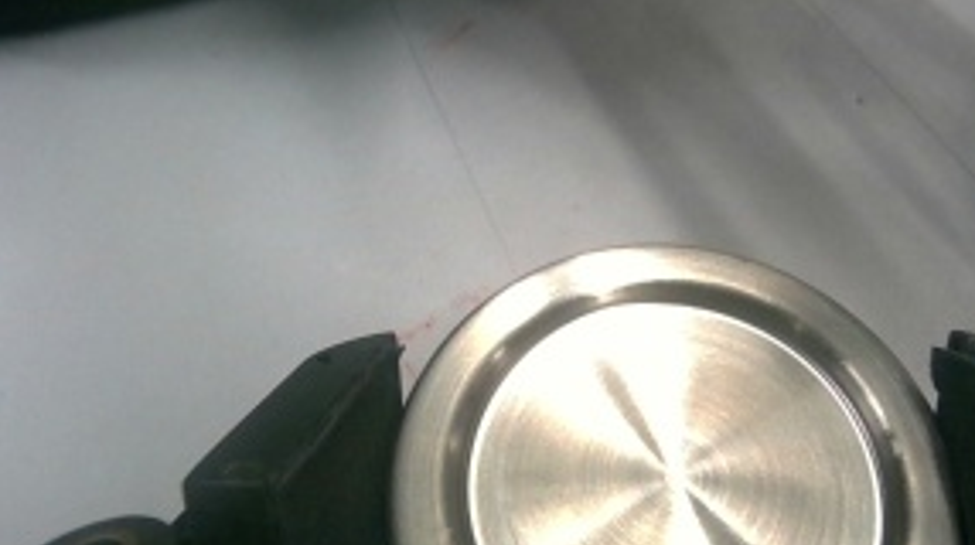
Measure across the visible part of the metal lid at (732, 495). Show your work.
Actual span ≈ 5.9 cm
Edge pixels: (397, 495), (942, 495)
Span in the image = 942 − 397 = 545 px
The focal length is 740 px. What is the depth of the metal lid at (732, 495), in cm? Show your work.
Depth = focal length × actual span ÷ span in the image = 740 × 5.9 ÷ 545 = 8.0 cm
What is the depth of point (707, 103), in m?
0.157
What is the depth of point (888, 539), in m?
0.077
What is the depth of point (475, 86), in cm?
15.8
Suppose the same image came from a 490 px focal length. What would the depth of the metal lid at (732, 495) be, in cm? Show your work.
Depth = focal length × actual span ÷ span in the image = 490 × 5.9 ÷ 545 = 5.3 cm
